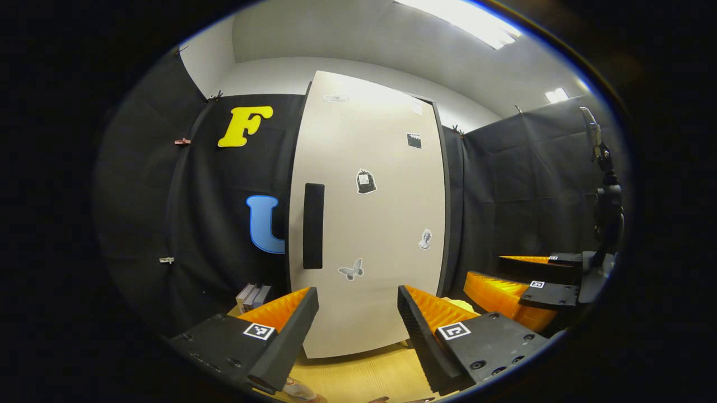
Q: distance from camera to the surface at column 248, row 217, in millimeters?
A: The depth is 743 mm.
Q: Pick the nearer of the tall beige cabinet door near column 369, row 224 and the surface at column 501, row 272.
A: Going with the tall beige cabinet door near column 369, row 224.
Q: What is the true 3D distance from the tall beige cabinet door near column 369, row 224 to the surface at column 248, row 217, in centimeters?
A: ~64.7 cm
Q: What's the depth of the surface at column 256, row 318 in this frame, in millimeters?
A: It's about 78 mm away.
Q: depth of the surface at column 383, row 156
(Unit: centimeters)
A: 41.5 cm, roughly.
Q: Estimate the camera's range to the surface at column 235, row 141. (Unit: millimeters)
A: I'd estimate 751 mm.
